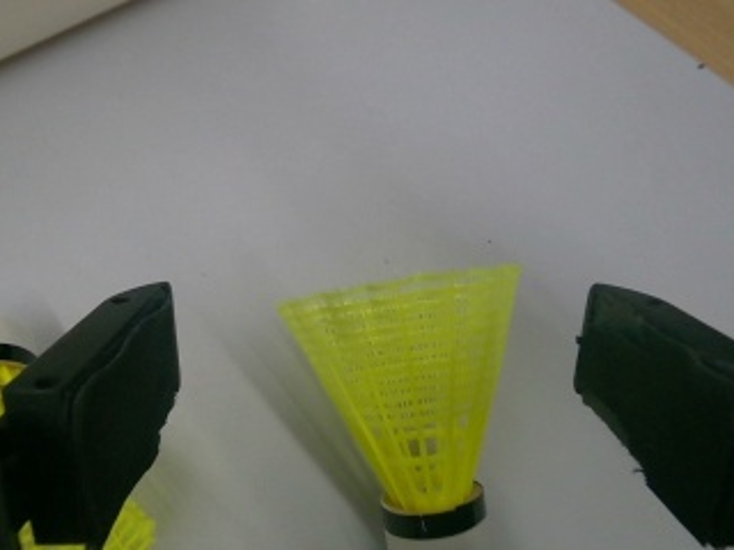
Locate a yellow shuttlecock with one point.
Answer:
[416,379]

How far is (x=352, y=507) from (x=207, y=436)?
0.155 feet

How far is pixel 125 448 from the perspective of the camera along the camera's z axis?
0.234ft

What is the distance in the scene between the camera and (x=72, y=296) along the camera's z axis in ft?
0.52

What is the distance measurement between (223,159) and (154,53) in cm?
6.2

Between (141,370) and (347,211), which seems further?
(347,211)

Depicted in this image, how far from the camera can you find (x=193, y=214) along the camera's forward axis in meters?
0.17

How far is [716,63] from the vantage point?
23.3 centimetres

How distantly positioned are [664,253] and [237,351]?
15.0cm

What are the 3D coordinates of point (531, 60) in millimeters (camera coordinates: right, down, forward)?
(68, -89, 212)

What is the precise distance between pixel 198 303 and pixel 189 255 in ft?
0.06

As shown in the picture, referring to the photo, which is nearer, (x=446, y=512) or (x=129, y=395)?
(x=129, y=395)

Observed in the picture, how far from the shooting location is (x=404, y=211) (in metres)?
0.18

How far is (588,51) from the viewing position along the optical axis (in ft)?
0.71

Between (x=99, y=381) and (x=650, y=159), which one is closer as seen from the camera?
(x=99, y=381)

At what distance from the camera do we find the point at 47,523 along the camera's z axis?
0.06 m

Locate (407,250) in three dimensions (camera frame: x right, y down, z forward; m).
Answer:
(0.013, -0.008, 0.174)

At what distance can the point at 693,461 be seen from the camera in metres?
0.07
